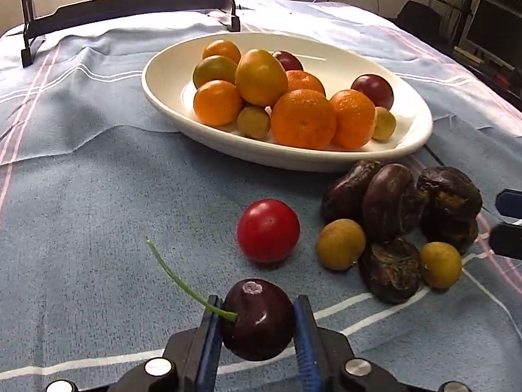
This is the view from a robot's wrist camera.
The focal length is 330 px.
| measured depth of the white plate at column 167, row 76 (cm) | 26.5 |
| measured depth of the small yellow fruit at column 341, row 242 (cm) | 15.9 |
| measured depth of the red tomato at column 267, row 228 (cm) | 15.3 |
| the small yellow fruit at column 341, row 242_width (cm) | 2.7 |
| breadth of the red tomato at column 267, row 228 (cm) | 3.0 |
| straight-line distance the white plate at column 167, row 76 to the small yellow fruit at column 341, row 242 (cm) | 21.5 |
